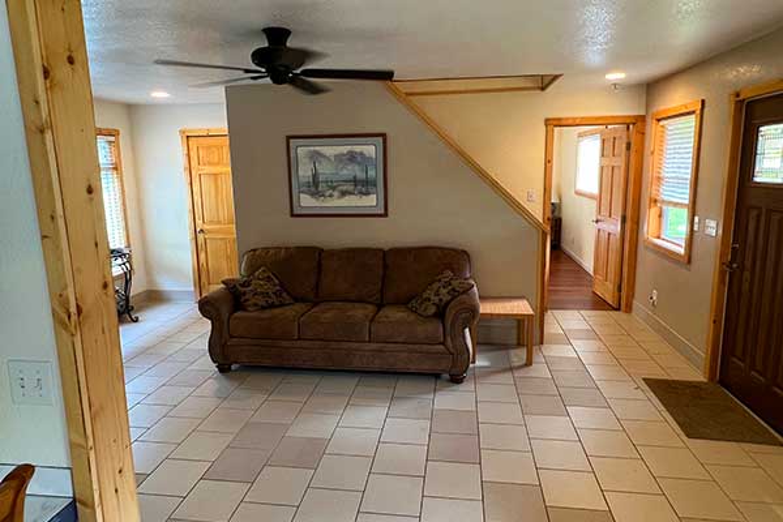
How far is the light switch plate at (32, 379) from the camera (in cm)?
124.6
